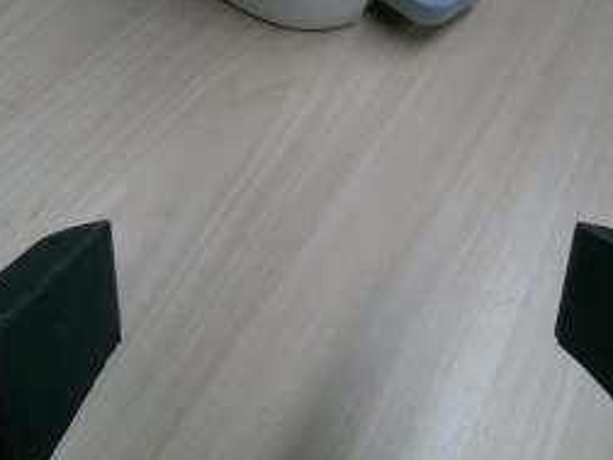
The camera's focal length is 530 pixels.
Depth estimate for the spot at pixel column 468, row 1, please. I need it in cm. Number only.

24.4

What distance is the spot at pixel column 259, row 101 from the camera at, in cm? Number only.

23.0

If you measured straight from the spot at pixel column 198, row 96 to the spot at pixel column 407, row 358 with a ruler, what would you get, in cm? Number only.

13.8

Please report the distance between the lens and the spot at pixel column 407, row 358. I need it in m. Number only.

0.186

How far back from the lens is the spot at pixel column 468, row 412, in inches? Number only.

7.1

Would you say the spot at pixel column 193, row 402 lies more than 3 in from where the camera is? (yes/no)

Yes.

